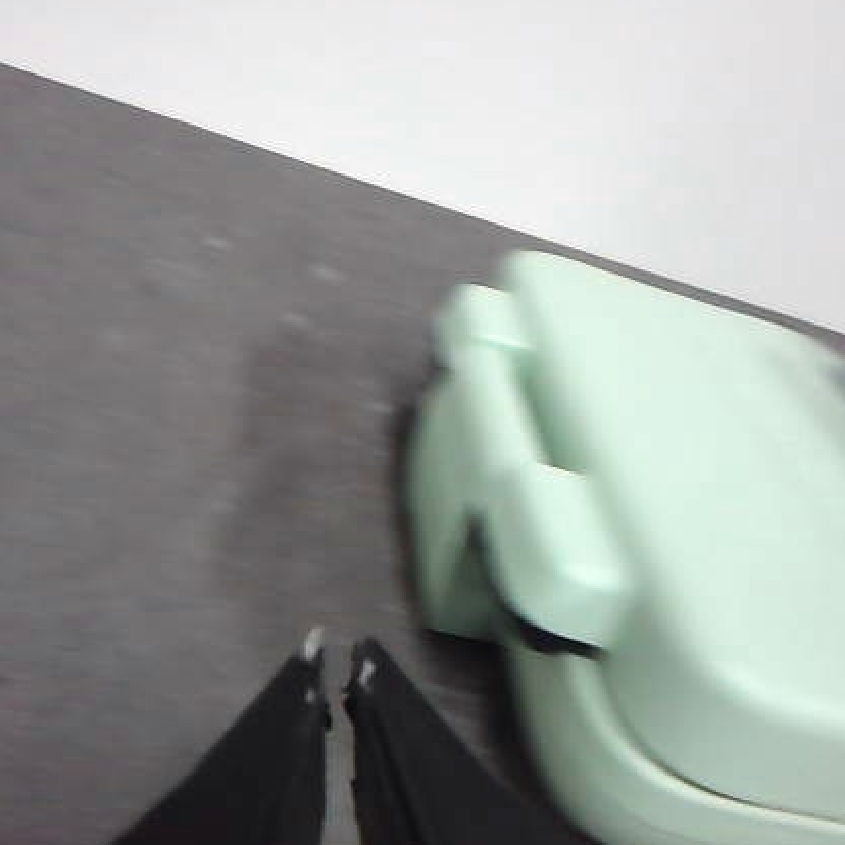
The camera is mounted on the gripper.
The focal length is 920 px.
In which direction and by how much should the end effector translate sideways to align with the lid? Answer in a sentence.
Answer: That's 10.2 centimetres right.
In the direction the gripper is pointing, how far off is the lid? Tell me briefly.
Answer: Close to 7.8 centimetres.
